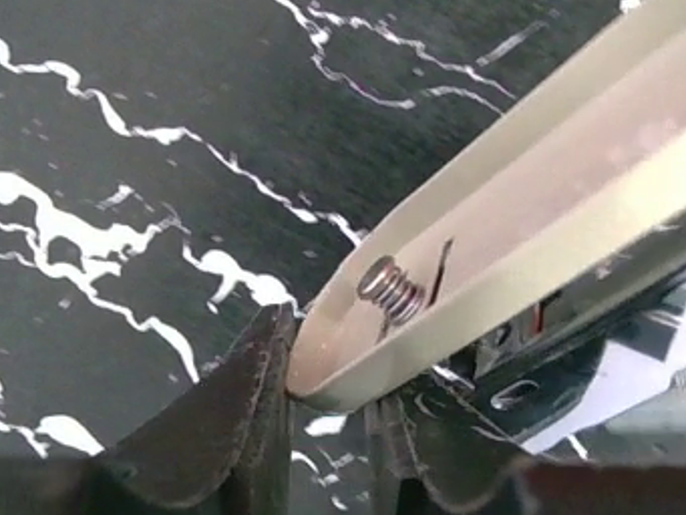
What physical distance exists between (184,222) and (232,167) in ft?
0.067

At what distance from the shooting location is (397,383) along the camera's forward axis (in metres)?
0.106

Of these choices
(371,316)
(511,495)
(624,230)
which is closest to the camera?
(511,495)

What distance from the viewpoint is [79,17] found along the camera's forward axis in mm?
216

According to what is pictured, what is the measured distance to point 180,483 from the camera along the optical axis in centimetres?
7.3

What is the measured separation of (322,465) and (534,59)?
118mm

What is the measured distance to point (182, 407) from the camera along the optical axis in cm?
9.8

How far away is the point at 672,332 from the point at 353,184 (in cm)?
10.8

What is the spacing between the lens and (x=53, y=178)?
0.223 meters

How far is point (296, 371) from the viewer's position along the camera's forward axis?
122 mm

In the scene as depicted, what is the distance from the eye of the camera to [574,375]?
0.119 m

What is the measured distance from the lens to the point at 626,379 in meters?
0.115

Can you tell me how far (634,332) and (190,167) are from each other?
0.136 m

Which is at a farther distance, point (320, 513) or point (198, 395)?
point (320, 513)

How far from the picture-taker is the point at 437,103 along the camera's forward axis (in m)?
0.195

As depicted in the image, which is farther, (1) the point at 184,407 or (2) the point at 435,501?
(1) the point at 184,407

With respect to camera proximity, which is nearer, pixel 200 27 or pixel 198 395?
pixel 198 395

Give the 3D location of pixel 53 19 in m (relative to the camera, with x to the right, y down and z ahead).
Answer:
(-0.082, -0.067, 0.218)

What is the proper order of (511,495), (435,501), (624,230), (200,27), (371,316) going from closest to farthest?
(511,495), (435,501), (624,230), (371,316), (200,27)

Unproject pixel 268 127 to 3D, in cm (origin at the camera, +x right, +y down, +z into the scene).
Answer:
(-2.0, -3.4, 20.6)

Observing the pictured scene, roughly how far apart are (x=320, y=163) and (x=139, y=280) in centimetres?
6.2

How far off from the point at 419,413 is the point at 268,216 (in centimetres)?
12.0

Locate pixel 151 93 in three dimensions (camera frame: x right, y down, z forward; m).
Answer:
(-0.052, -0.045, 0.213)
